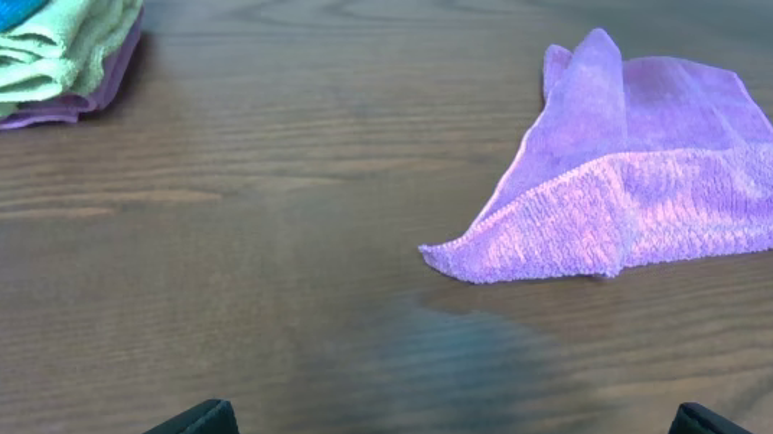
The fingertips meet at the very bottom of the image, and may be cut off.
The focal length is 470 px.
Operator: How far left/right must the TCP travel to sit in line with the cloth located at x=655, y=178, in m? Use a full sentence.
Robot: In the left-right direction, the cloth located at x=655, y=178 is displaced from the claw by 0.114 m right.
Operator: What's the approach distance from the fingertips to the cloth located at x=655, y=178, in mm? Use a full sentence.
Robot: The approach-axis offset between the TCP and the cloth located at x=655, y=178 is 181 mm.
